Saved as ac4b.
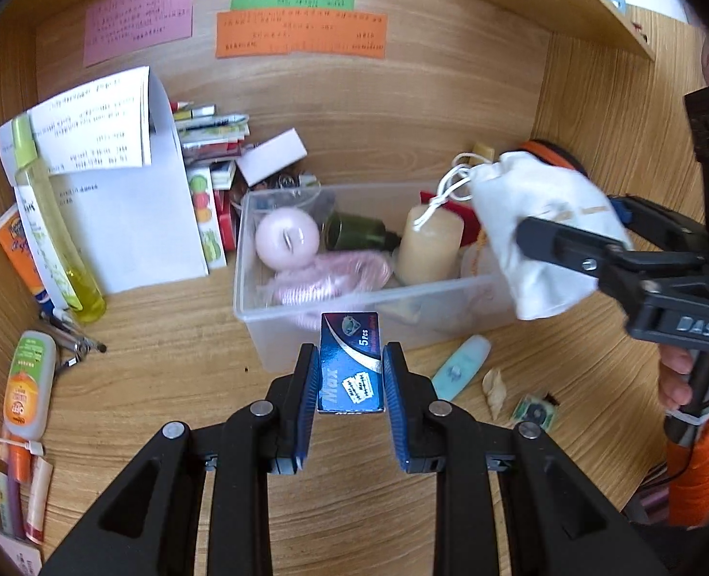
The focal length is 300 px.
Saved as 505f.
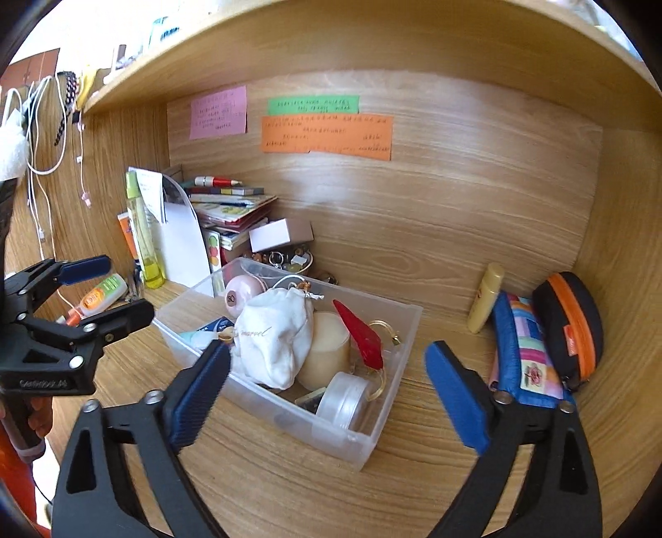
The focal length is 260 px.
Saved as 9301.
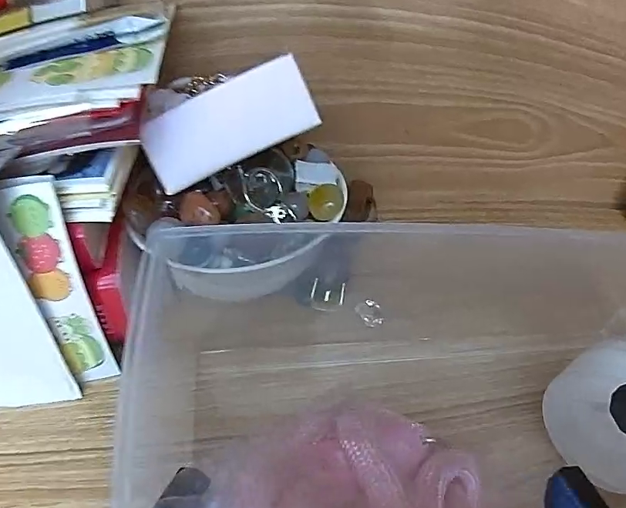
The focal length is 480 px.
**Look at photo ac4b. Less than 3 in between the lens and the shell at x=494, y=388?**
nope

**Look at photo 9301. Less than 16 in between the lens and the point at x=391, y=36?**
yep

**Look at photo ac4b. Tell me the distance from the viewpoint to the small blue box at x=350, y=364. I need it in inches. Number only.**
4.8

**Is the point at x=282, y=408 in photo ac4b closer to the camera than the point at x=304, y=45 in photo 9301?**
yep

